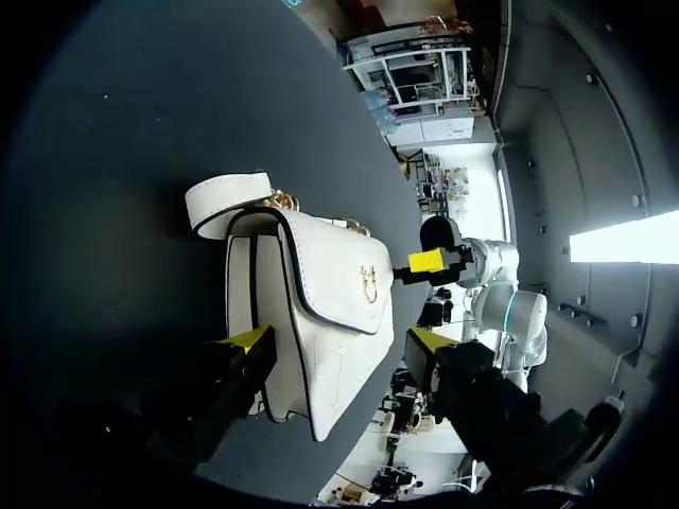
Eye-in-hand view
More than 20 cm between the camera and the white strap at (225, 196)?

No.

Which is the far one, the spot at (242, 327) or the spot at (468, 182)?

The spot at (468, 182).

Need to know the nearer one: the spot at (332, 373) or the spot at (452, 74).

The spot at (332, 373).

